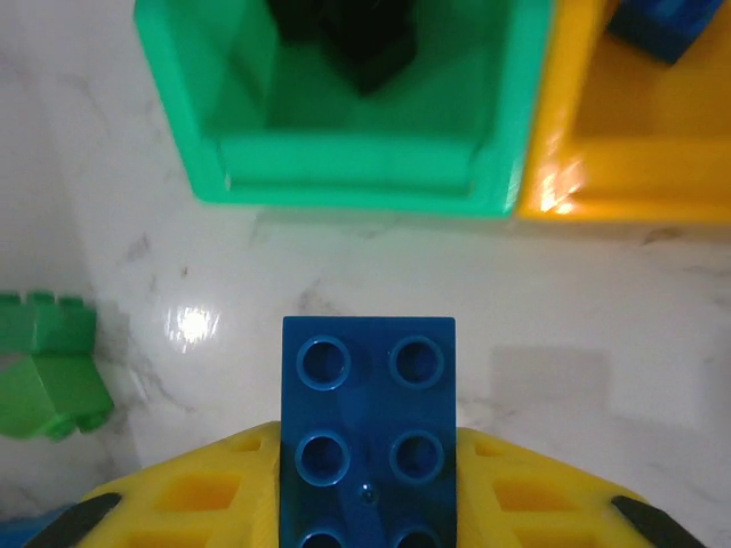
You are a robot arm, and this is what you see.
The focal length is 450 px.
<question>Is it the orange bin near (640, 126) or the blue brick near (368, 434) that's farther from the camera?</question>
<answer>the orange bin</answer>
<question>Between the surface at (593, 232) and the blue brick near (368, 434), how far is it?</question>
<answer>14.4 centimeters</answer>
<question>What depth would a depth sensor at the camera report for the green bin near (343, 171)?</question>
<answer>15.8 centimeters</answer>
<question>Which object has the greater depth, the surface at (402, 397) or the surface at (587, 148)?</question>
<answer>the surface at (587, 148)</answer>
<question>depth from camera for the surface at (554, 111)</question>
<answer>13.0 centimeters</answer>
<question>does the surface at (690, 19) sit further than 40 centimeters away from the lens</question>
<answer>no</answer>
